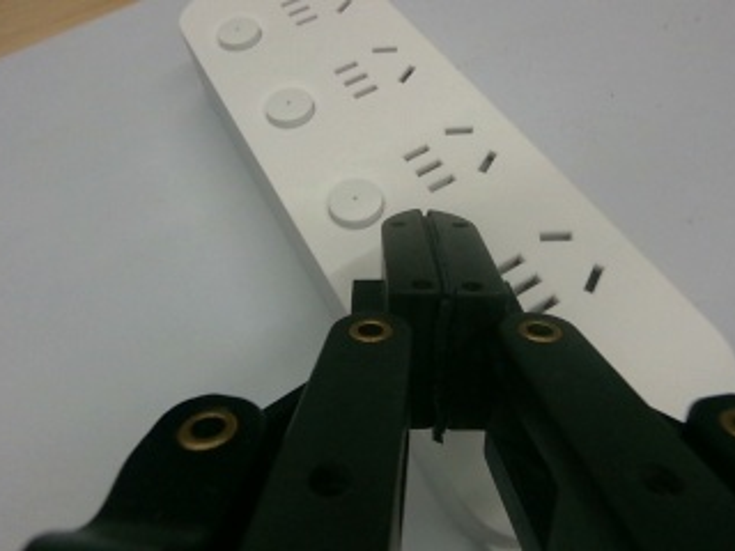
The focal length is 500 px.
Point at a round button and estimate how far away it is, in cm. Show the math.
Pixel: (357, 200)
Edge pixels: (329, 204), (382, 204)
Apparent span = 382 - 329 = 53 px
Physical span ≈ 1.4 cm
Depth = focal length * physical span / apparent span = 500 * 1.4 / 53 = 13.2 cm
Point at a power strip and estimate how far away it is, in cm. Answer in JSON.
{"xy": [373, 136], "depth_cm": 14.6}
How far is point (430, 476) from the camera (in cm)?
11.7
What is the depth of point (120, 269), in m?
0.167
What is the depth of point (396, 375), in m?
0.066
